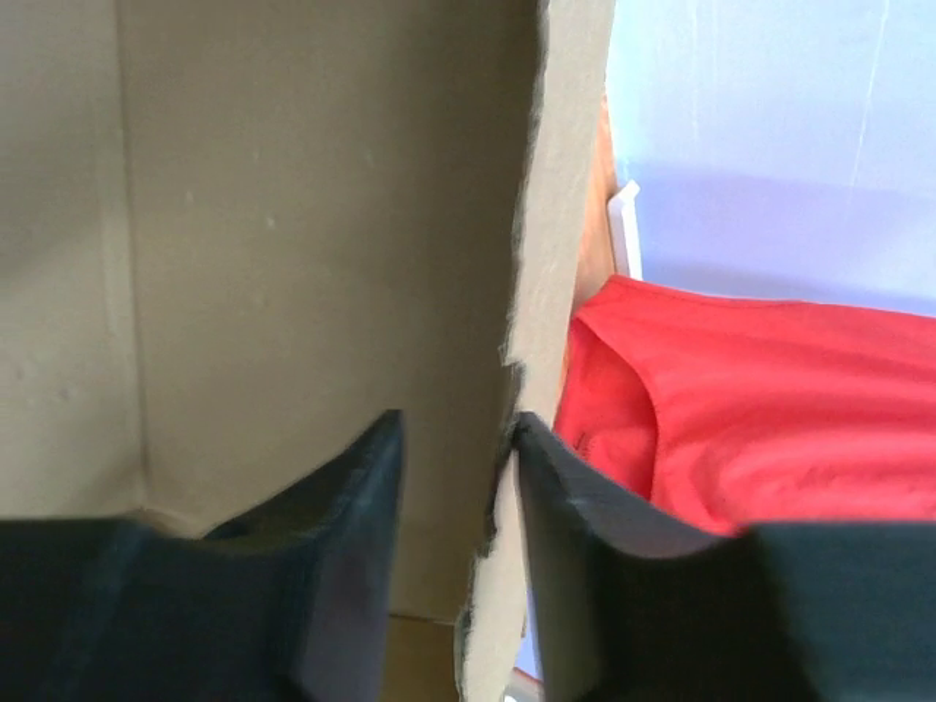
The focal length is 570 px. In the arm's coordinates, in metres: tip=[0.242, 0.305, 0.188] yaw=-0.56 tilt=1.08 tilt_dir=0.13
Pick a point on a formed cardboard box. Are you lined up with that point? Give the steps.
Formed cardboard box: pixel (290, 218)
Spot straight below the gripper: (149, 339)
Gap right in the image ~ 0.021 m
Gap up in the image ~ 0.049 m
Image right, in the arm's axes = (cos(yaw), sin(yaw)) = (cos(-0.56), sin(-0.56)) = (0.847, -0.531)
Image up, in the arm's axes = (-sin(yaw), cos(yaw)) = (0.531, 0.847)
Move = gap right * image right + gap up * image up = 0.021 * (0.847, -0.531) + 0.049 * (0.531, 0.847) = (0.044, 0.030) m
Goal = tip + move = (0.242, 0.305) + (0.044, 0.030) = (0.286, 0.335) m
Length of the move = sqrt(0.044**2 + 0.030**2) = 0.053 m
Lined up (within 0.02 m)? 0.053 >= 0.02, so no
